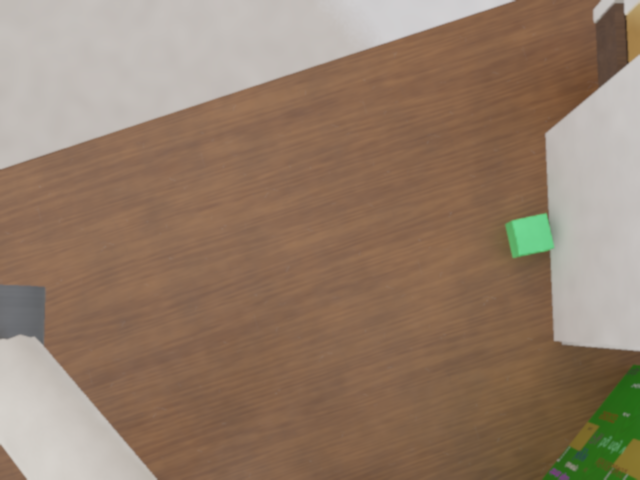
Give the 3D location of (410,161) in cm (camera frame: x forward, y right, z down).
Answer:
(96.4, 9.0, -7.8)

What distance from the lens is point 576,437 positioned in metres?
0.94

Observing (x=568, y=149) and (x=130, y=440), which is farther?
(x=130, y=440)

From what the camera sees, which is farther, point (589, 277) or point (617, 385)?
point (617, 385)

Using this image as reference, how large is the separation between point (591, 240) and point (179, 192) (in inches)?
15.63

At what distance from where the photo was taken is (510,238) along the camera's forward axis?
94.7 cm

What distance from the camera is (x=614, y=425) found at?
86.8 cm

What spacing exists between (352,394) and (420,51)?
0.35m

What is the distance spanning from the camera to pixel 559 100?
3.181 feet

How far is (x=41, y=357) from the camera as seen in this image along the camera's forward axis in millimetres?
570

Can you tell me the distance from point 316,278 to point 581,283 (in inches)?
10.02

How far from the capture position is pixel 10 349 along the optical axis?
566mm

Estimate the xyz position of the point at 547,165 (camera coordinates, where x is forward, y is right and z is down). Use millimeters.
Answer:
(961, 225, -74)

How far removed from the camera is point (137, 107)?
1.93 m

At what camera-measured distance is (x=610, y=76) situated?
832mm

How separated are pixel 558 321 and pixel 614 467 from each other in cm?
17.4
